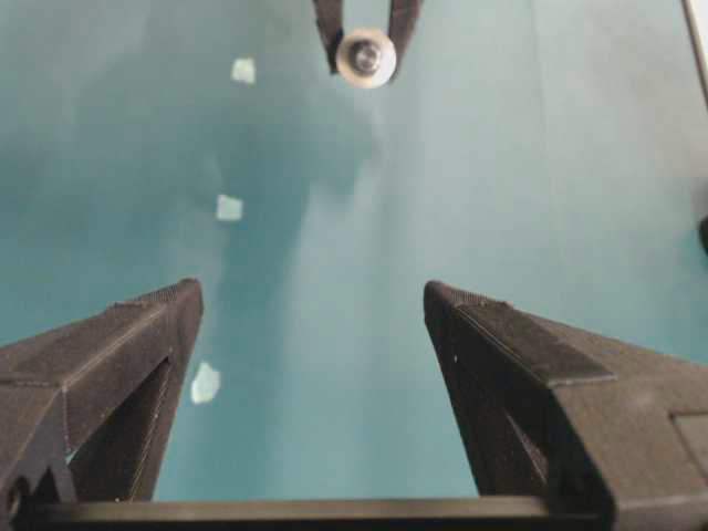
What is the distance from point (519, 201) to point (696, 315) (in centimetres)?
11.8

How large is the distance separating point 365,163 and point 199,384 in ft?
0.502

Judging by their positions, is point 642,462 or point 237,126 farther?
point 237,126

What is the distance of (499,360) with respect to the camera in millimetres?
104

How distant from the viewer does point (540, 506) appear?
0.074 metres

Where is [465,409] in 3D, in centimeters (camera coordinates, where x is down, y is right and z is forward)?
(2.9, 2.5, 13.9)

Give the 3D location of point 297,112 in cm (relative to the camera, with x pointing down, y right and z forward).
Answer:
(-8.3, -2.4, 39.2)

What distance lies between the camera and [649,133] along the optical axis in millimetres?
453

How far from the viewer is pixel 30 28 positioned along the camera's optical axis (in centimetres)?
37.5

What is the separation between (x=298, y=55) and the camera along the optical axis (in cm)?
41.1

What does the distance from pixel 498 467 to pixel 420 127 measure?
12.06 inches

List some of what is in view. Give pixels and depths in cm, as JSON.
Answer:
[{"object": "washer", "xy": [365, 58], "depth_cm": 31.9}]

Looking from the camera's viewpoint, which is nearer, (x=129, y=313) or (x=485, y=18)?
(x=129, y=313)

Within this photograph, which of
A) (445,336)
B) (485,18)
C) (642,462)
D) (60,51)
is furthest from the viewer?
(485,18)

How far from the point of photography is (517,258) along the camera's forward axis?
1.255 feet

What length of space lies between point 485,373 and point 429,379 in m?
0.228

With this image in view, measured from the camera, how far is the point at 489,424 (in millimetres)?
128

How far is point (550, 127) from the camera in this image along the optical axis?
0.433m
